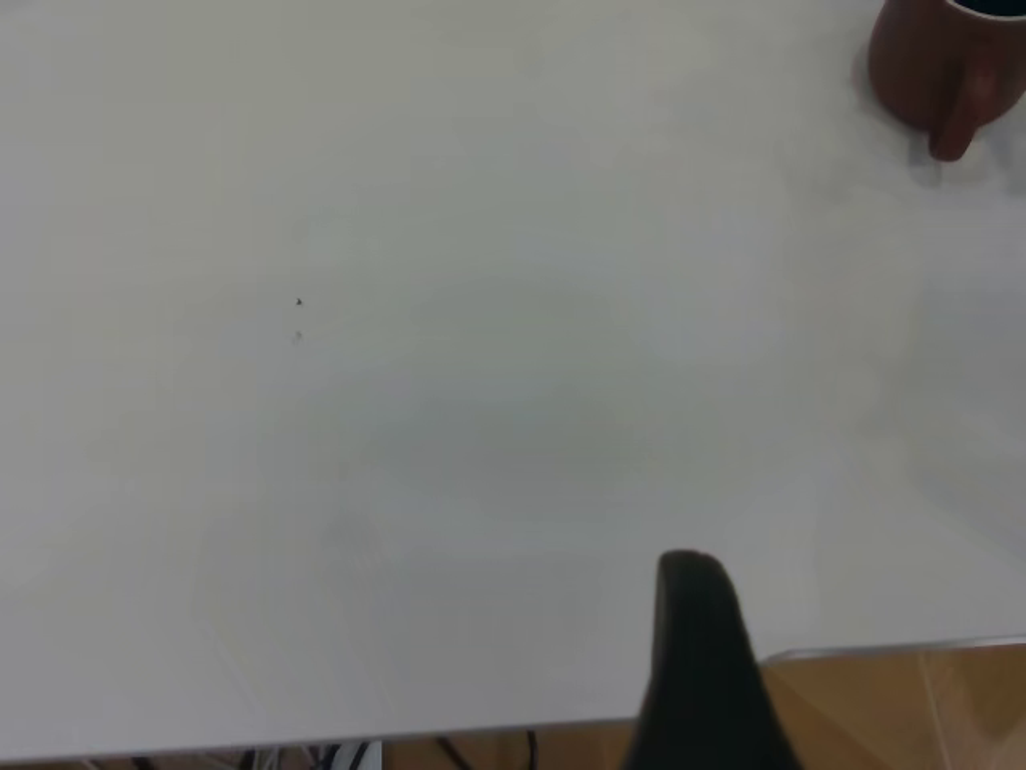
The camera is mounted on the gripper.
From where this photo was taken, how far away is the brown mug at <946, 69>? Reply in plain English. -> The camera is 544 millimetres from the brown mug at <946, 69>.
